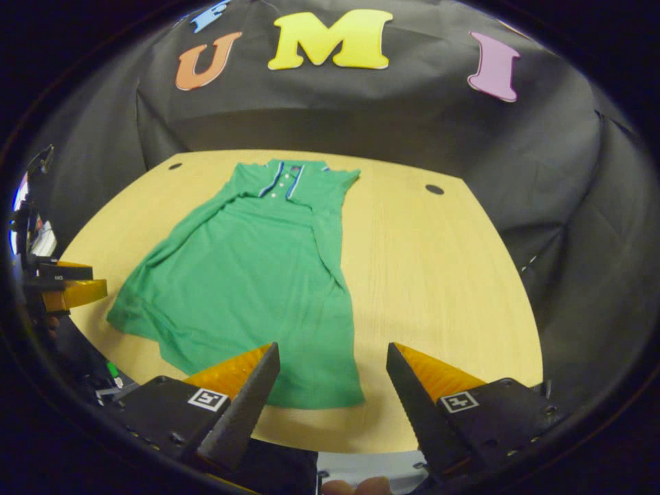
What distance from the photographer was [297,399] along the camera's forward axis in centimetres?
17.4

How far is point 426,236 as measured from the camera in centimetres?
38.1

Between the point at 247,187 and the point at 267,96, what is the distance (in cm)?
36.5

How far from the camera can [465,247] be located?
1.208 ft

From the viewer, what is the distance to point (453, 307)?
0.269 meters

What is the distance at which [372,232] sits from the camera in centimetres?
37.7

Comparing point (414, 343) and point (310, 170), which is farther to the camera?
point (310, 170)

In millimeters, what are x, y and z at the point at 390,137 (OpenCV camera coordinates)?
(177, -369, 558)

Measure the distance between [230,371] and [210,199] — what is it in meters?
0.401

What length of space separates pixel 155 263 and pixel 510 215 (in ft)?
3.064

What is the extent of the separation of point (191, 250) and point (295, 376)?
26.3 centimetres

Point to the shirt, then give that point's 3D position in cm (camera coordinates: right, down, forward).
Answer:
(251, 276), at (-10.7, 4.4, 28.6)

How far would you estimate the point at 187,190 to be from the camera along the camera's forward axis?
0.451 meters

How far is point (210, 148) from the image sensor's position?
673 mm

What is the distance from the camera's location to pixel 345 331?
240 millimetres

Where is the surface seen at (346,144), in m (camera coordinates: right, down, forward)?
(0.050, -0.360, 0.610)

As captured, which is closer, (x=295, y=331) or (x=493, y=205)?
(x=295, y=331)
